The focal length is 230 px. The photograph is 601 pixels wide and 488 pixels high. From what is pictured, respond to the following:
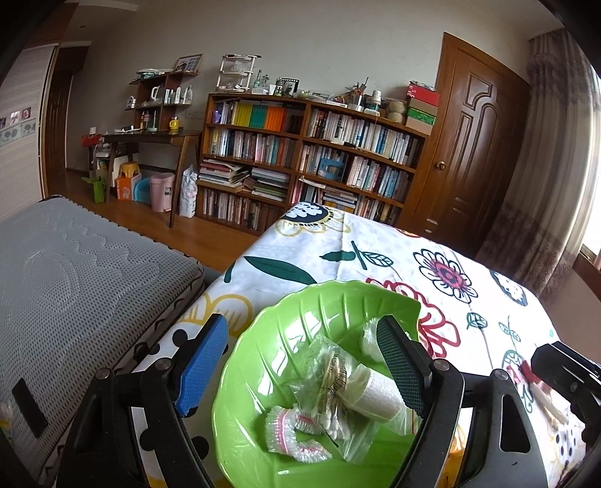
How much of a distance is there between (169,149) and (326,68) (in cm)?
164.1

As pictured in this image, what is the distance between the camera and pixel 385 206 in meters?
1.526

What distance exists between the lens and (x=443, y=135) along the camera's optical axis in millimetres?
1295

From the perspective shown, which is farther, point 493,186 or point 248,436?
point 493,186

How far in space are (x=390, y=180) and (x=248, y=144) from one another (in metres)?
1.061

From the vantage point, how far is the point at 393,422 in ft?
0.427

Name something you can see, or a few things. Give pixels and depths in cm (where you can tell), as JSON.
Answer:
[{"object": "grey mattress", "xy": [75, 282]}, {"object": "pink-edged plastic cap", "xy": [293, 432], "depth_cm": 12.7}, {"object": "white bandage roll", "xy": [376, 394], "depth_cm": 13.7}, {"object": "wooden door", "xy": [477, 143], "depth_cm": 124.3}, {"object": "bookshelf", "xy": [308, 158], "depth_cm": 151.8}, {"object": "flowered tablecloth", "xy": [446, 275], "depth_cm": 38.4}]

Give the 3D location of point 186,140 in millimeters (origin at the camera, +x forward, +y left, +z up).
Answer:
(1424, 860, 855)

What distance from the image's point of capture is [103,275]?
1.870 feet

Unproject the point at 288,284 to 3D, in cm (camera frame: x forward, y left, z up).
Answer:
(28.2, 1.6, -3.7)

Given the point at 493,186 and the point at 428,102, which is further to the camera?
the point at 493,186

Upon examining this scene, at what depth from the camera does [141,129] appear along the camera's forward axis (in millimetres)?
1648

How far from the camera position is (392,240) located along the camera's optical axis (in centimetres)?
45.7

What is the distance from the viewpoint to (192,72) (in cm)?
140.5

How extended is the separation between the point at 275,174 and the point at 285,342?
5.063 feet

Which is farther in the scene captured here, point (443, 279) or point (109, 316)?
point (109, 316)

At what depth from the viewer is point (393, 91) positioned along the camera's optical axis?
1.234 m

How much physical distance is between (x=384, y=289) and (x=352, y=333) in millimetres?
60
